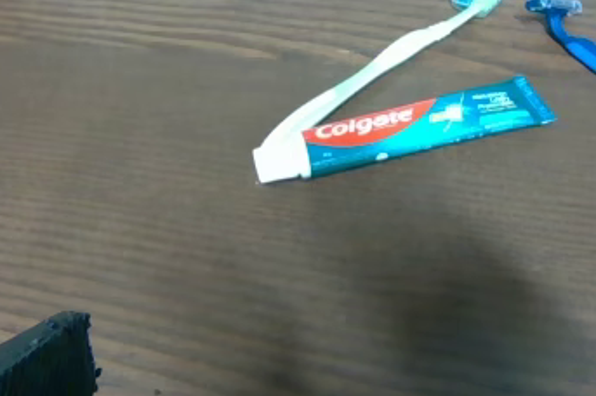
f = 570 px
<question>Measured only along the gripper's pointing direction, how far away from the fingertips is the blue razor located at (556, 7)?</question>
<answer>25.4 cm</answer>
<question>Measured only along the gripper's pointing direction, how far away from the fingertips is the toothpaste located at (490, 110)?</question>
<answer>18.2 cm</answer>
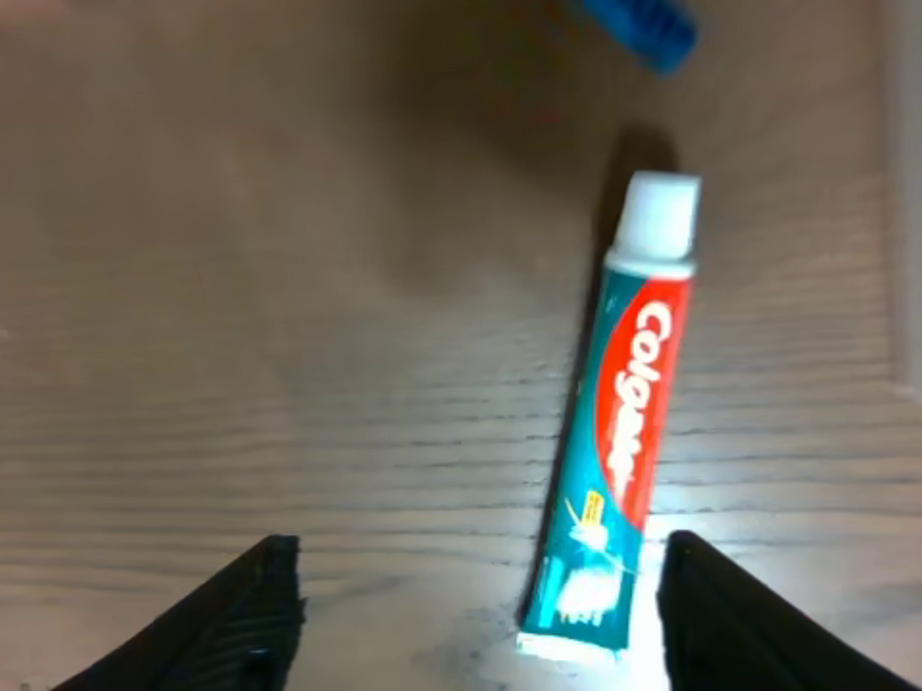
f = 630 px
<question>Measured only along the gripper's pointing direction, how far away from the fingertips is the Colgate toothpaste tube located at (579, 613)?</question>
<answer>5.6 cm</answer>
